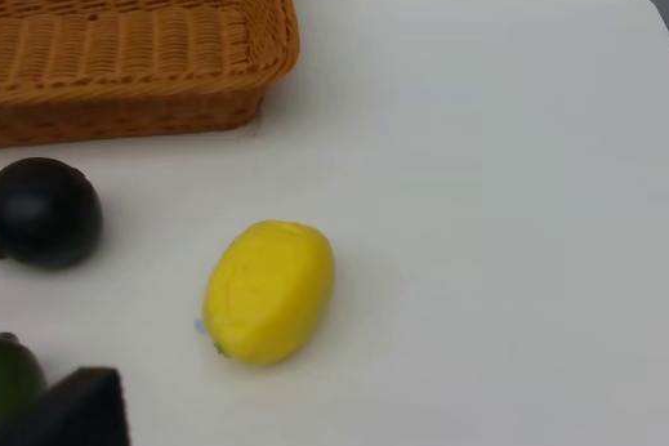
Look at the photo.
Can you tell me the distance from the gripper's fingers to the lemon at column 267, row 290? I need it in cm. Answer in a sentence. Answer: I'd put it at 28.8 centimeters.
